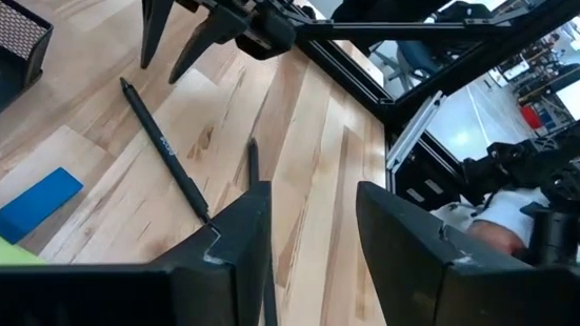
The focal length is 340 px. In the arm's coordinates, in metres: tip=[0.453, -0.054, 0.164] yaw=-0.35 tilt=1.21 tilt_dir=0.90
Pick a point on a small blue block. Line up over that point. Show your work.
Small blue block: at (17, 219)
Where the gripper would land: (128, 318)
Error right in the image ≈ -0.080 m
Error up in the image ≈ 0.039 m
Image right, in the arm's axes = (cos(yaw), sin(yaw)) = (cos(-0.35), sin(-0.35)) = (0.939, -0.343)
Image up, in the arm's axes = (-sin(yaw), cos(yaw)) = (0.343, 0.939)
Move = error right · image right + error up · image up = -0.080 · (0.939, -0.343) + 0.039 · (0.343, 0.939) = (-0.062, 0.064) m
Goal = tip + move = (0.453, -0.054) + (-0.062, 0.064) = (0.391, 0.010) m
Distance to move = √((-0.062)² + 0.064²) = 0.089 m
Lined up already (within 0.02 m)? 0.089 ≥ 0.02, so no
